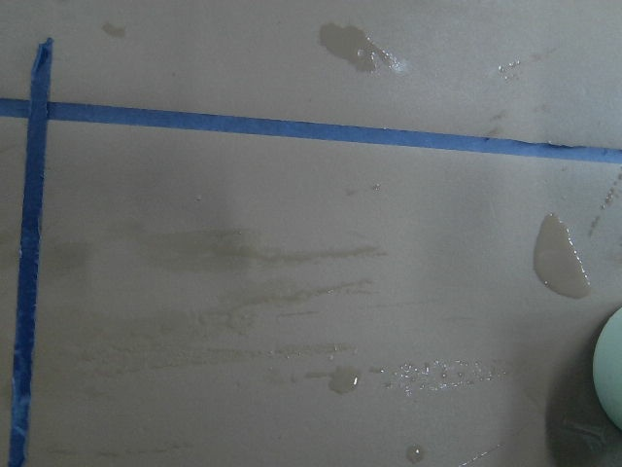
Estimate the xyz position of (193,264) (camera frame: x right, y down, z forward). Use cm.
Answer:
(-6.8, 1.6, 26.2)

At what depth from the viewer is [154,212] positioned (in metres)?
0.259

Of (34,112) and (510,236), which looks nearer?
(34,112)

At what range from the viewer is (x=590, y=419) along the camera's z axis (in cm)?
30.2

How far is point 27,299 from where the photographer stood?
247mm

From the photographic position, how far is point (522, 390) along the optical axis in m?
0.294

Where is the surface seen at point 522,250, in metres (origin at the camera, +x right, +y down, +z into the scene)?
(0.139, 0.009, 0.297)

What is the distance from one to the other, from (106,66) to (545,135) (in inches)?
10.96

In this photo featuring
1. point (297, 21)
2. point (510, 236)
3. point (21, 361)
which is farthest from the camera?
point (510, 236)

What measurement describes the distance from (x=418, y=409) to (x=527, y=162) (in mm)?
175

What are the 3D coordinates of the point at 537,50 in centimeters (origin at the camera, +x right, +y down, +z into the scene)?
(15.2, -12.5, 30.2)

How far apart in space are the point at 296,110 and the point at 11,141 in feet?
0.526

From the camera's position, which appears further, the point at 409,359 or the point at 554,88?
the point at 554,88

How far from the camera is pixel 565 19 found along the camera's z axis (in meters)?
0.306

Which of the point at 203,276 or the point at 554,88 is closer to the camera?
the point at 203,276

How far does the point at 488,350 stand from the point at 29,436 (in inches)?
10.78

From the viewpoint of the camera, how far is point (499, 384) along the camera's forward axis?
292mm

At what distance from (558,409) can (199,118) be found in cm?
29.5

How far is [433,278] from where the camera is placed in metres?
0.286

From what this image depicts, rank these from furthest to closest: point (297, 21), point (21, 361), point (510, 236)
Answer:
point (510, 236)
point (297, 21)
point (21, 361)

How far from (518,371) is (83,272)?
0.274m

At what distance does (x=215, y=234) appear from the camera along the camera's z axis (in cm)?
26.5

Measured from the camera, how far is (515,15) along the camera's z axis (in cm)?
30.0
